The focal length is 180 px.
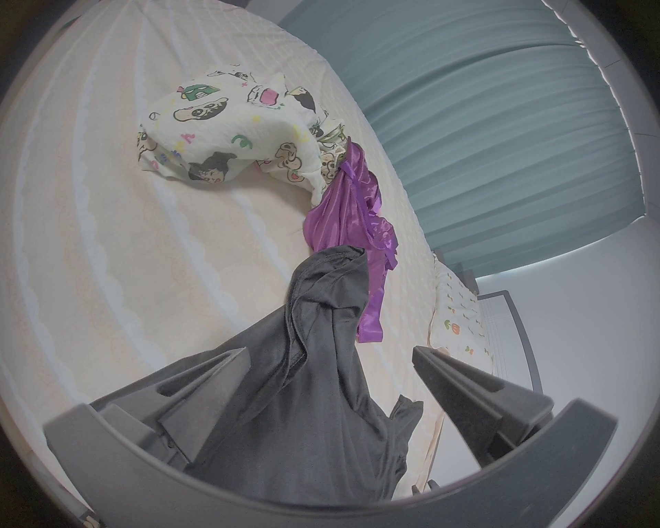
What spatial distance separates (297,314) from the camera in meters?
0.191

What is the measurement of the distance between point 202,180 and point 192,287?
0.107 meters

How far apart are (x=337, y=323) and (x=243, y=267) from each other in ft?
0.435

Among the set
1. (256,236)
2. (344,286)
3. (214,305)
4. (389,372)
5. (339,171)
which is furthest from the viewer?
(389,372)

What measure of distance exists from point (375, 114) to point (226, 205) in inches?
59.84

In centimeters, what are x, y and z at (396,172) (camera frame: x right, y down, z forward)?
(53.0, -71.9, 125.5)

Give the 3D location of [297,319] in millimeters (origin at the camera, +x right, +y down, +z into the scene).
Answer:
(-35, 61, 190)

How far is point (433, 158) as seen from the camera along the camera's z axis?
1074mm

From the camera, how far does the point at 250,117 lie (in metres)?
0.119

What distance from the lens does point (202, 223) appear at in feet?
0.477

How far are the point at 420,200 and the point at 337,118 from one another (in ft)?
3.402

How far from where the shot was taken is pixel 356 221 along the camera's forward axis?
0.232 m

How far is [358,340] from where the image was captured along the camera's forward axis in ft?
0.868

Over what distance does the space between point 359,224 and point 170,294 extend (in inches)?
8.65

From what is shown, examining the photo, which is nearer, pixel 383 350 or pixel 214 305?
pixel 214 305

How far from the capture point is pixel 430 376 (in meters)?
0.071

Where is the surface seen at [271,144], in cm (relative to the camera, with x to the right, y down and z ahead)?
(-5.7, -11.8, 15.1)

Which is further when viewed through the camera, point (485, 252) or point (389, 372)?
point (485, 252)

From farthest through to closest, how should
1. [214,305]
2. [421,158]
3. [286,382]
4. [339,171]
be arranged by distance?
[421,158]
[339,171]
[286,382]
[214,305]

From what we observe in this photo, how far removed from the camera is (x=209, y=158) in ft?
0.402

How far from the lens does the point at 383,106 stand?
1045 mm

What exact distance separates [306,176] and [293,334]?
176mm

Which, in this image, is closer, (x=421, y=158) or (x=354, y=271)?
(x=354, y=271)
